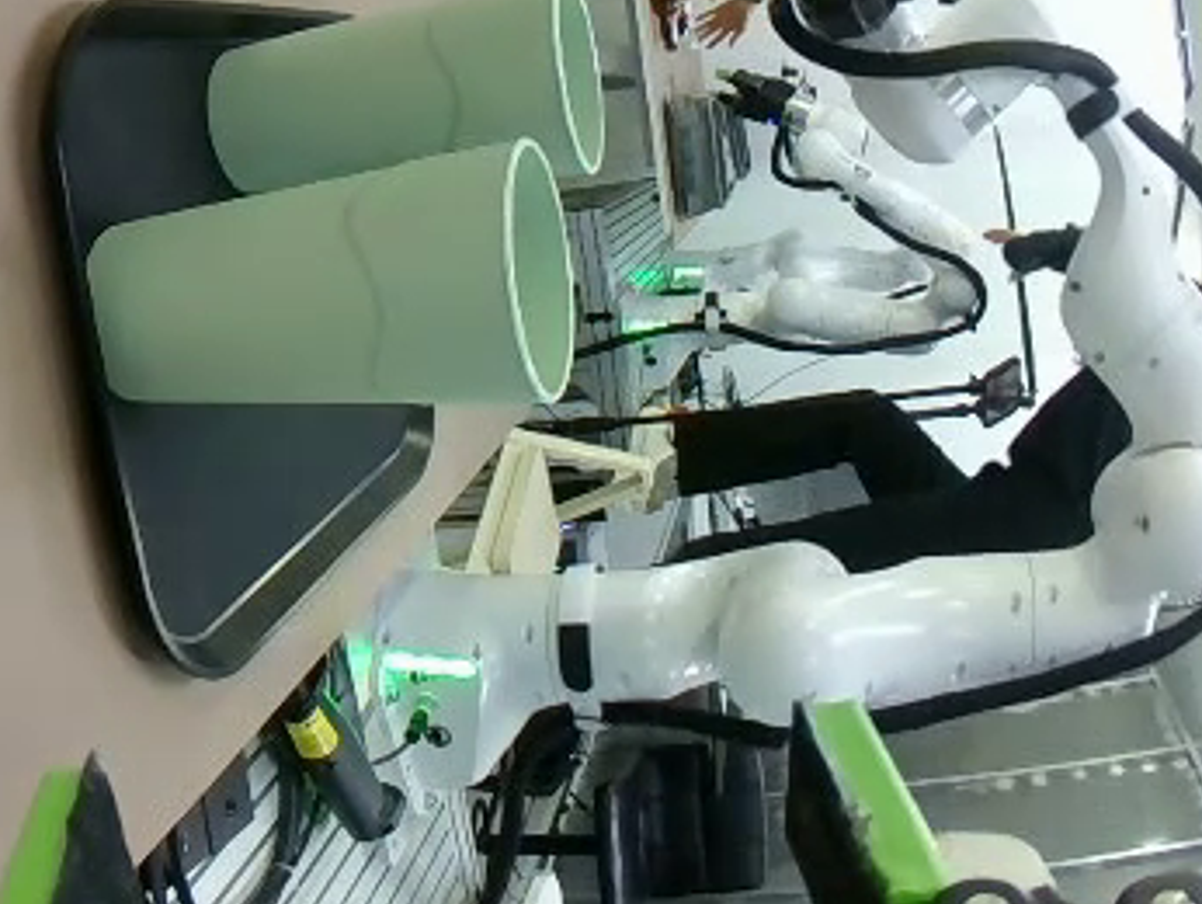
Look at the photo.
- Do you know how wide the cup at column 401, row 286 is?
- 7.0 cm
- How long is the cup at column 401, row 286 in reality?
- 16.6 cm
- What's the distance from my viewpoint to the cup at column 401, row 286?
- 36.8 cm
